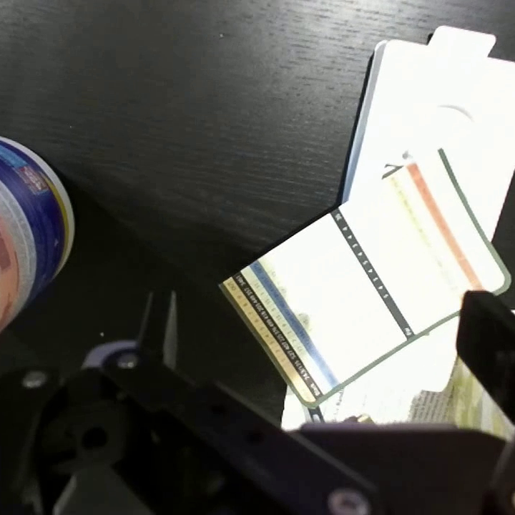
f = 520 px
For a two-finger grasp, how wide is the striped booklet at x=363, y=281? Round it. I'd put it at 0.10 m.
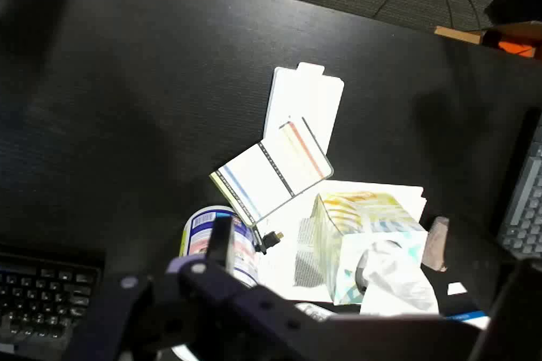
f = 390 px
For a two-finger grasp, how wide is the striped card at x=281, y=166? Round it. I'd put it at 0.10 m.
